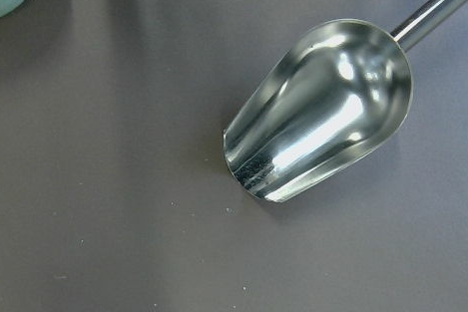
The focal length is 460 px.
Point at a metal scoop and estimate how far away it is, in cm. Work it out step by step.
Pixel: (335, 97)
Opposite edges: (307, 33), (401, 122)
Span in pixels = sqrt((401 - 307)**2 + (122 - 33)**2) = 129 px
Physical span ~ 9.4 cm
Depth = focal length * physical span / span in pixels = 460 * 9.4 / 129 = 33.5 cm
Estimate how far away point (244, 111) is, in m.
0.344
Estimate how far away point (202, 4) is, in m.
0.370
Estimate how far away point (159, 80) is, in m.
0.366
